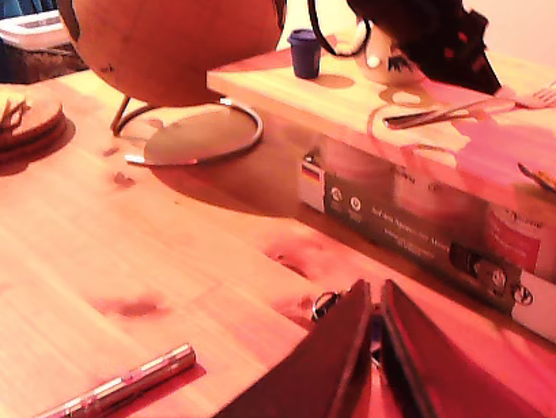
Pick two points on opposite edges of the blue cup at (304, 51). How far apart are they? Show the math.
Actual size: about 4.8 cm
Opposite edges: (304, 29), (304, 78)
Size in pixels = 78 - 29 = 49 px
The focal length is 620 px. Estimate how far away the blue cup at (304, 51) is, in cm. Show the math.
Distance from the camera = focal length * actual size / size in pixels = 620 * 4.8 / 49 = 60.7 cm
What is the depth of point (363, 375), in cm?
11.0
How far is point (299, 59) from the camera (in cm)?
61.1
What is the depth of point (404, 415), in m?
0.10
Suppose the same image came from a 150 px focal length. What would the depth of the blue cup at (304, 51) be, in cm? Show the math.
Distance from the camera = focal length * actual size / size in pixels = 150 * 4.8 / 49 = 14.7 cm
